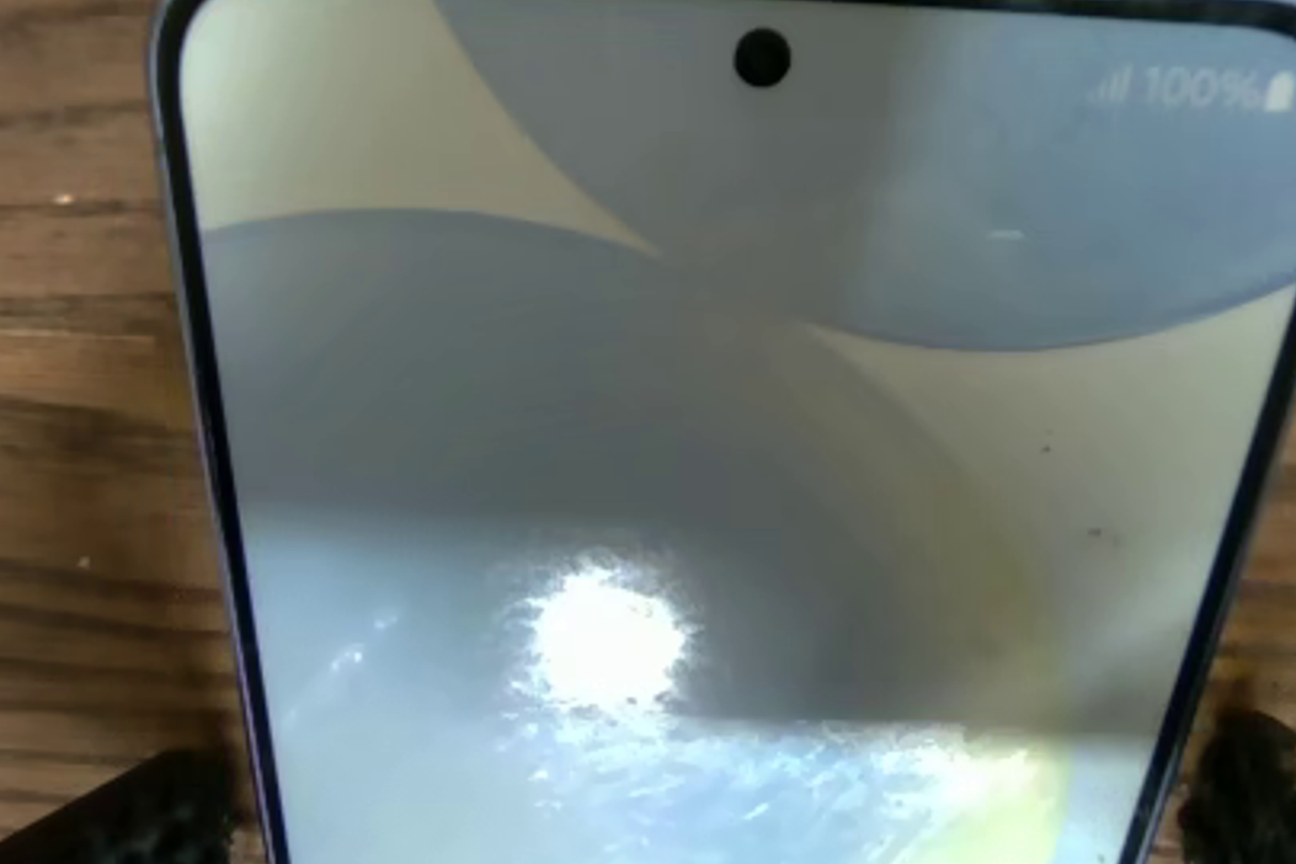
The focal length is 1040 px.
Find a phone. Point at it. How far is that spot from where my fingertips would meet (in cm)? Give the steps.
Where the fingertips would meet: at (670, 808), depth ≈ 9.5 cm
Phone: at (744, 440), depth ≈ 7.6 cm
Forward = object depth - fingertip depth = 7.6 - 9.5 = -1.9 cm
Right of the fingertips ≈ 0.6 cm
Down from the fingertips ≈ -3.4 cm
Straight-line distance = sqrt(forward^2 + right^2 + down^2) = sqrt((-1.9)^2 + 0.6^2 + (-3.4)^2) = 3.9 cm
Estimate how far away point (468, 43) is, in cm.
6.5
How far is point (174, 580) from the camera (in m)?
0.088
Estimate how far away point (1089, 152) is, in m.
0.068
